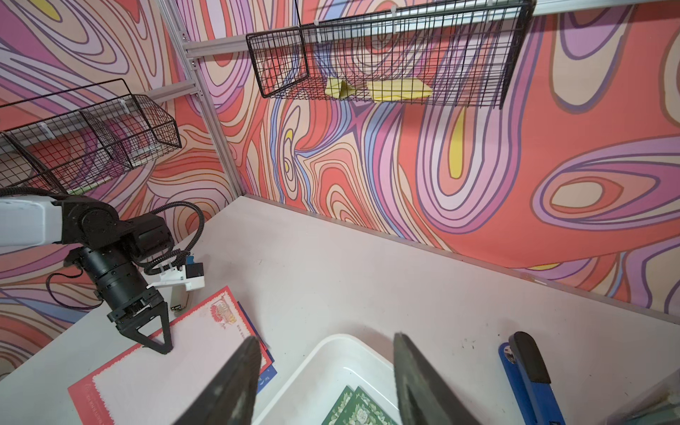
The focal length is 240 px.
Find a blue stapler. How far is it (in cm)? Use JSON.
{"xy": [525, 368], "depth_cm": 35.1}
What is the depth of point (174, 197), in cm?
75.8
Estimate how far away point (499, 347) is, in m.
0.416
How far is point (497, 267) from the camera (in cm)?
55.3
